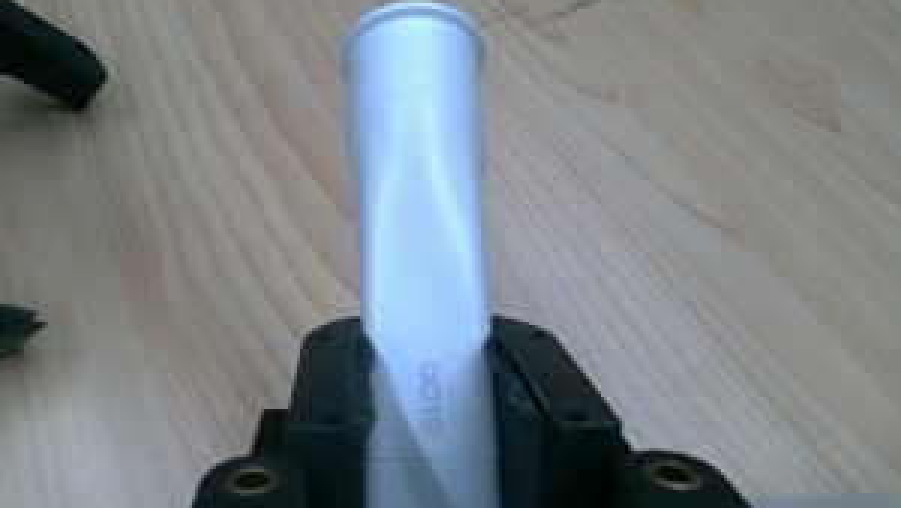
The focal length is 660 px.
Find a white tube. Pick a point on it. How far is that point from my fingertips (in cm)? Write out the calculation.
Where the fingertips would meet: pixel (423, 362), depth ≈ 11.2 cm
White tube: pixel (412, 46), depth ≈ 12.0 cm
Ahead = object depth - fingertip depth = 12.0 - 11.2 = 0.8 cm
Right of the fingertips ≈ -0.1 cm
Down from the fingertips ≈ -5.8 cm
Total distance = √(ahead² + right² + down²) = √(0.8² + (-0.1)² + (-5.8)²) = 5.9 cm
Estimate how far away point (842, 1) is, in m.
0.255
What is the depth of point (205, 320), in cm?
19.2
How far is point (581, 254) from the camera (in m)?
0.203
